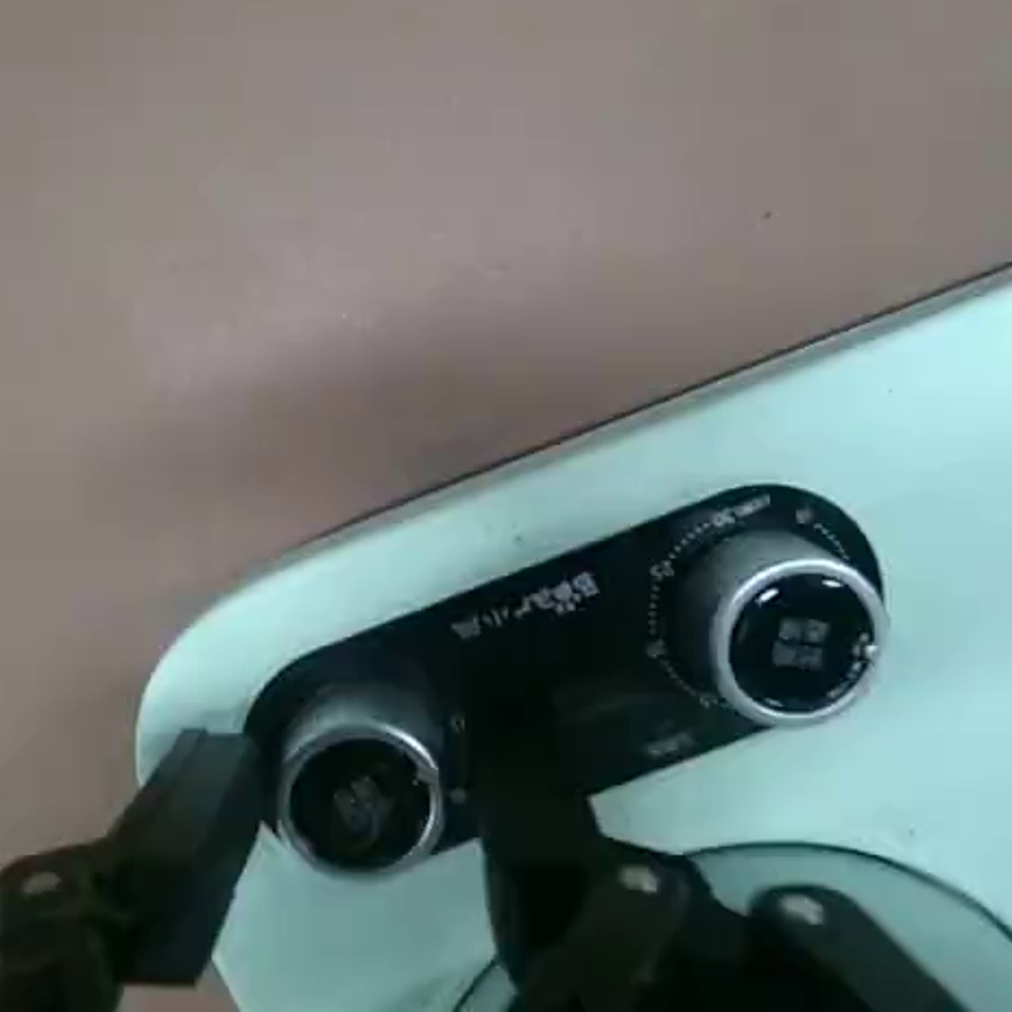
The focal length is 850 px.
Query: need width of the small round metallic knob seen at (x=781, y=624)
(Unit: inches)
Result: 1.4 in
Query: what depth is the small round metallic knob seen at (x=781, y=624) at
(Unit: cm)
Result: 14.8 cm
